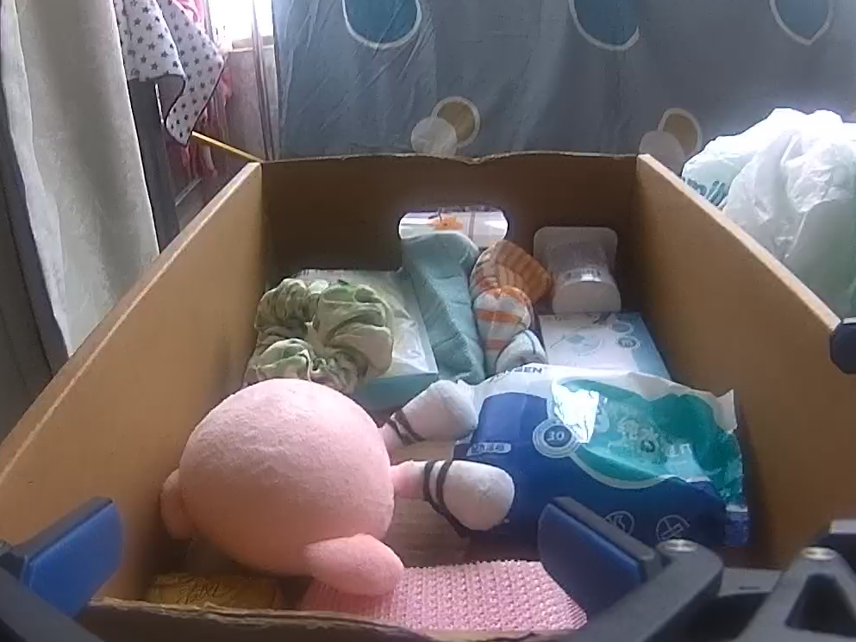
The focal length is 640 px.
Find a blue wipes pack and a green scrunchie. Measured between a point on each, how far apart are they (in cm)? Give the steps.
Blue wipes pack: pixel (648, 449), depth: about 24.9 cm
Green scrunchie: pixel (327, 333), depth: about 31.2 cm
Offset in the image plane: about 14.7 cm
Depth offset = 31.2 - 24.9 = 6.3 cm
Total distance = sqrt(offset in the image plane^2 + depth offset^2) = sqrt(14.7^2 + 6.3^2) = 16.0 cm
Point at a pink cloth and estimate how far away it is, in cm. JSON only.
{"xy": [514, 597], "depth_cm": 19.3}
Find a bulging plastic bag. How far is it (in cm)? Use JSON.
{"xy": [806, 184], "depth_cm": 27.0}
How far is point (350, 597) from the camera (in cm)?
19.1
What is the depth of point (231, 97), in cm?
183.4
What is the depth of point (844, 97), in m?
1.112
